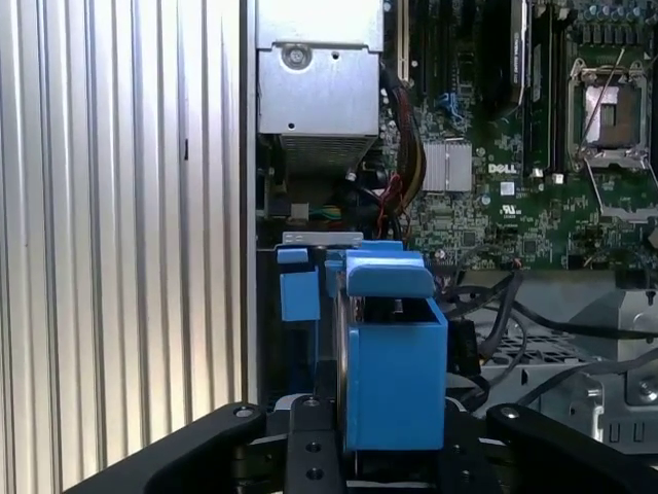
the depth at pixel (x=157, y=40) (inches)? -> Depth: 14.2 inches.
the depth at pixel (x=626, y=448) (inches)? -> Depth: 11.8 inches.
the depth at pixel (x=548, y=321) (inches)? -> Depth: 14.3 inches.
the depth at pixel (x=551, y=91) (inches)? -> Depth: 14.2 inches.
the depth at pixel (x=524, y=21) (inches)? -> Depth: 11.6 inches.
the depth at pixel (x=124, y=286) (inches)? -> Depth: 14.2 inches.
